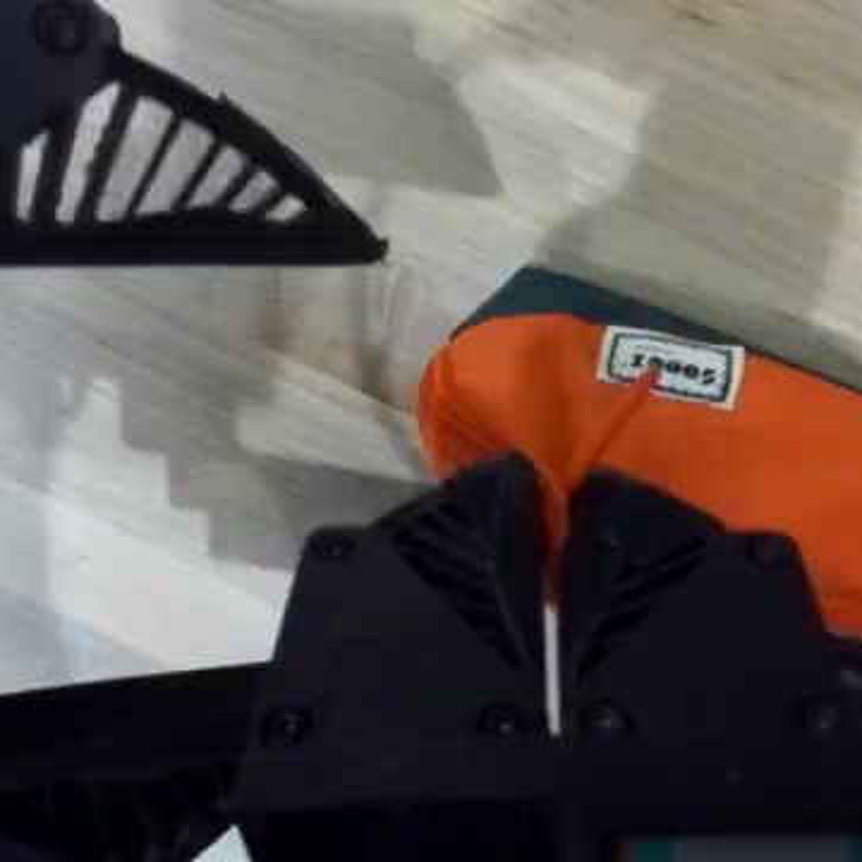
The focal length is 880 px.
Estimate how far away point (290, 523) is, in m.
0.31
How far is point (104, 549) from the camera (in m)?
0.32
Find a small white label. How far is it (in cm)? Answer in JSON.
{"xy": [671, 372], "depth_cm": 21.5}
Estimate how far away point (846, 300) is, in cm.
26.1
